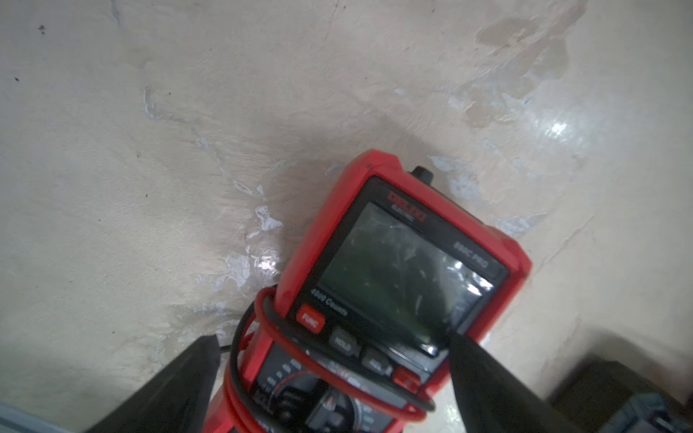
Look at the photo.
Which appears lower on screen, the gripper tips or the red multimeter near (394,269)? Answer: the gripper tips
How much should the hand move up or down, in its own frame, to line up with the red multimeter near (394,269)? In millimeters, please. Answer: up 28 mm
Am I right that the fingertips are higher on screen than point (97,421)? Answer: yes
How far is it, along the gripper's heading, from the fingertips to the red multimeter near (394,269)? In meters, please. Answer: 0.010 m
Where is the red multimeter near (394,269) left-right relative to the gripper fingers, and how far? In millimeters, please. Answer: right 21 mm
